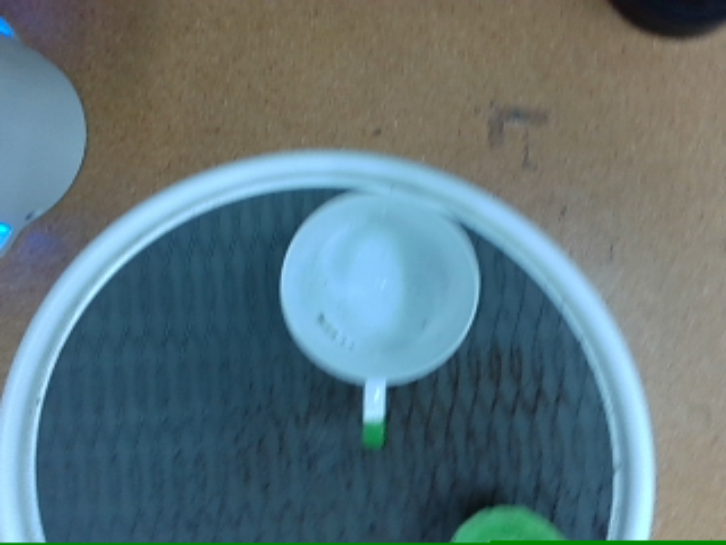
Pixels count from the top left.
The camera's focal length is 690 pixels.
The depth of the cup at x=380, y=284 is 13 inches.
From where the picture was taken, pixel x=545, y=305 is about 13 inches away.
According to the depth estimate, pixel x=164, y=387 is 13 inches from the camera.
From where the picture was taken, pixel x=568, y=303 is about 13 inches away.
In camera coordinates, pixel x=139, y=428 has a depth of 13 inches.
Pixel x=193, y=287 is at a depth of 13 inches.
